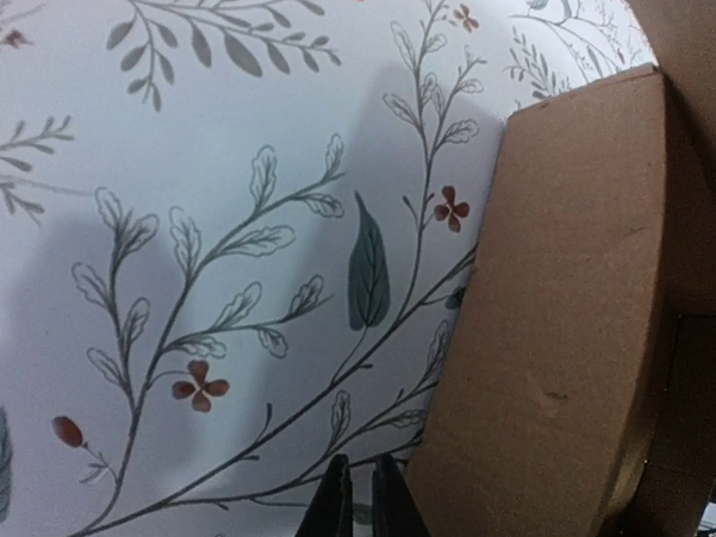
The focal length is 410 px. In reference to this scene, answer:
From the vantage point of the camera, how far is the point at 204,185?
0.09 m

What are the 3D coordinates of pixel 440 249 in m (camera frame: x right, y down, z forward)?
(0.025, -0.006, 0.120)

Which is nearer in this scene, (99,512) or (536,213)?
(99,512)

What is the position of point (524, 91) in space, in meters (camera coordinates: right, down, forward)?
(0.067, -0.072, 0.144)

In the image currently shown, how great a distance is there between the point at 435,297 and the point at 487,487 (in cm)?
5.7

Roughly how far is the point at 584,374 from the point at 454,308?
2.06 inches

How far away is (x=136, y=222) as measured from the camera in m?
0.08

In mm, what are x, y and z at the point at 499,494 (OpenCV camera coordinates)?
(33, 53, 81)

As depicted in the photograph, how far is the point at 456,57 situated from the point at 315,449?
13.1 cm

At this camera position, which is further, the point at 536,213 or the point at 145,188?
the point at 536,213

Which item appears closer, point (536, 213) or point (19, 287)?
point (19, 287)

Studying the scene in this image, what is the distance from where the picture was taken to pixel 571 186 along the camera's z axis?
95 millimetres

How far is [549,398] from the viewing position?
0.264 feet

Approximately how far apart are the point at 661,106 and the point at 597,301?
0.172 ft

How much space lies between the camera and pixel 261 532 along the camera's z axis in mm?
91

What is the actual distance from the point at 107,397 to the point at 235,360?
3.1 centimetres

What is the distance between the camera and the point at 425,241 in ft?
0.39

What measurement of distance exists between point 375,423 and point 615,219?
0.08 meters

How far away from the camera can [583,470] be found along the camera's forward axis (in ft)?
0.22

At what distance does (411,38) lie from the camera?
115 millimetres

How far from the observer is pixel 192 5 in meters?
0.08
